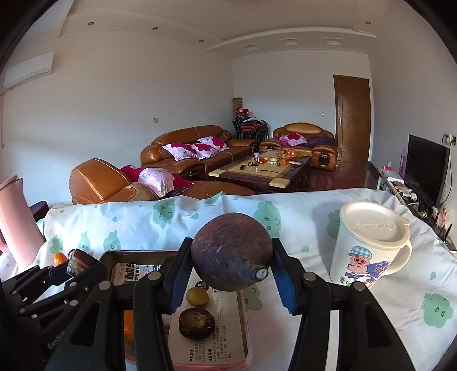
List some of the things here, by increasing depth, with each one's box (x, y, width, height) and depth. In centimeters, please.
1. small yellow fruit: [186, 287, 23, 19], 17.4 cm
2. brown leather sofa: [69, 159, 186, 45], 95.5 cm
3. pink floral pillow: [138, 168, 55, 30], 129.1 cm
4. wooden coffee table: [209, 150, 101, 43], 148.5 cm
5. brown leather sofa: [141, 125, 116, 55], 228.9 cm
6. pink floral pillow: [163, 143, 35, 18], 230.1 cm
7. pink floral pillow: [191, 142, 28, 18], 259.8 cm
8. brown leather sofa: [260, 122, 78, 49], 275.5 cm
9. pink floral pillow: [197, 136, 31, 16], 299.7 cm
10. pink floral pillow: [279, 133, 28, 14], 317.1 cm

